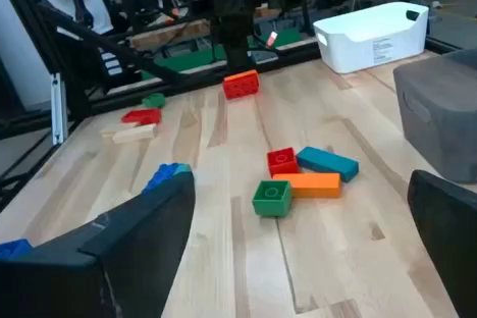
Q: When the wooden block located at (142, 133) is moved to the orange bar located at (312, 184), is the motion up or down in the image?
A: down
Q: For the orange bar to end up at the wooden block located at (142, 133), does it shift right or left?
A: left
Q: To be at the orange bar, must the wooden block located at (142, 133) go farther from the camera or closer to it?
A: closer
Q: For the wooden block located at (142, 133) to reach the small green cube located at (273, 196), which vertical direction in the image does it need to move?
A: down
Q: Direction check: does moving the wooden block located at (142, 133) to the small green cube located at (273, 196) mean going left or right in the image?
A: right
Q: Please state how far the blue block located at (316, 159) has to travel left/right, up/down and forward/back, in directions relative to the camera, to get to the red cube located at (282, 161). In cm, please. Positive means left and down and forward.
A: 4, 0, 0
